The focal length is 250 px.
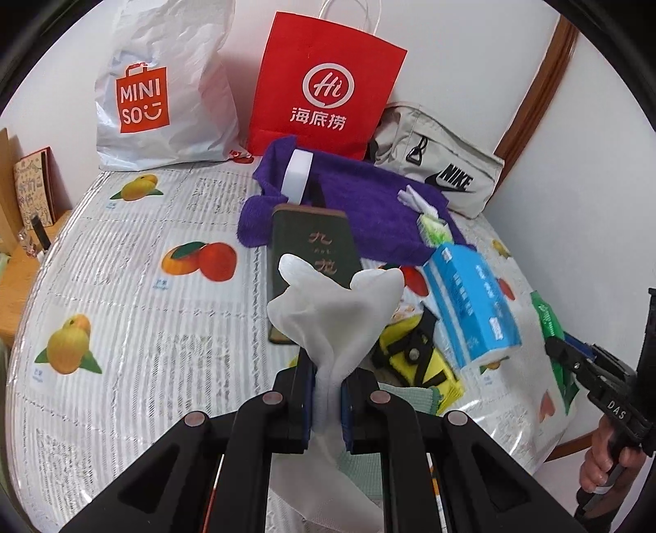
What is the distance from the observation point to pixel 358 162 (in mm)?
418

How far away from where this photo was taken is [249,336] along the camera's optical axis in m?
0.212

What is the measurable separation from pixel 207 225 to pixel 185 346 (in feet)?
0.498

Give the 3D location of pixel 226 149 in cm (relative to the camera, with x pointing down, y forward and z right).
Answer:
(-22.3, 34.7, -16.0)

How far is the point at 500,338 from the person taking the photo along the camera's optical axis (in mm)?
227

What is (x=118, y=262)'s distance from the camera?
0.674 feet

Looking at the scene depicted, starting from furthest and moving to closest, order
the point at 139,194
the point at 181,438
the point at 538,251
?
the point at 538,251, the point at 139,194, the point at 181,438

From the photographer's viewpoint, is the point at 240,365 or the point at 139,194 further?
the point at 139,194

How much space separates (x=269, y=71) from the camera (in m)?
0.281

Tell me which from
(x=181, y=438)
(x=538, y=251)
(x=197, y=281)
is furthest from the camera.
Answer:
(x=538, y=251)

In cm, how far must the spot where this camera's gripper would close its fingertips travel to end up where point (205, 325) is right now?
12.8

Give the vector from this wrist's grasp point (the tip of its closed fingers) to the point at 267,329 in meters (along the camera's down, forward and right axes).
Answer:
(0.005, 0.091, -0.051)

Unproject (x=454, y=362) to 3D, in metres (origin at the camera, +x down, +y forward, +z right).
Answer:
(0.091, 0.260, 0.154)

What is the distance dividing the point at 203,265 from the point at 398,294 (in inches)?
7.97

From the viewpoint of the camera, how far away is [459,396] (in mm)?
204

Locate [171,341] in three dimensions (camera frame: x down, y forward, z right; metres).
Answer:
(0.048, 0.185, -0.131)

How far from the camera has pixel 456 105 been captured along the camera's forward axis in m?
0.463

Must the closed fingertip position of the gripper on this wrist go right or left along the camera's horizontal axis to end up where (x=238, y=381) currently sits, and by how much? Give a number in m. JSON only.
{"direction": "left", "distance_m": 0.069}

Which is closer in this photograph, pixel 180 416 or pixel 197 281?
pixel 180 416

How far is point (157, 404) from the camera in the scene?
149 mm

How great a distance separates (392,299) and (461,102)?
67.5 centimetres

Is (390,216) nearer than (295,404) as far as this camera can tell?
No

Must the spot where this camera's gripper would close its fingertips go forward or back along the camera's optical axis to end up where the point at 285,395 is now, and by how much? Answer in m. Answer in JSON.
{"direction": "back", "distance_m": 0.050}

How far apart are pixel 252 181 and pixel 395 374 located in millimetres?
327

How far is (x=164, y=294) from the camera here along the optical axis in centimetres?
20.7

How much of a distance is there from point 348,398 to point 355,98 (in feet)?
1.458

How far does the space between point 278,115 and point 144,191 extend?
9.76 inches
